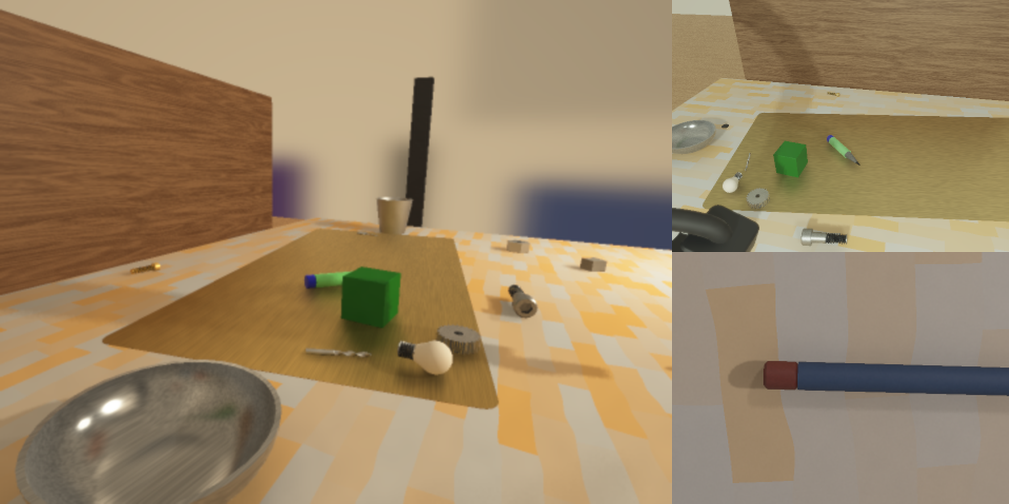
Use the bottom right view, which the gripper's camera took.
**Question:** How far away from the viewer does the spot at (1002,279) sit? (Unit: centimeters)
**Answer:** 19.5 cm

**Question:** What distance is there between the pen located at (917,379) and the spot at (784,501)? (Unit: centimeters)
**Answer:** 6.7 cm

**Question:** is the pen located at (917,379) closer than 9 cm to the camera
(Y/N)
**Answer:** N

